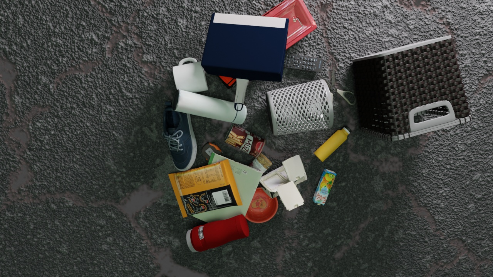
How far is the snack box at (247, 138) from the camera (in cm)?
116.5
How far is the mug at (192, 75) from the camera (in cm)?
110.4
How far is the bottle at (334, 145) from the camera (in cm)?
120.6
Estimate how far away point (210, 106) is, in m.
1.066
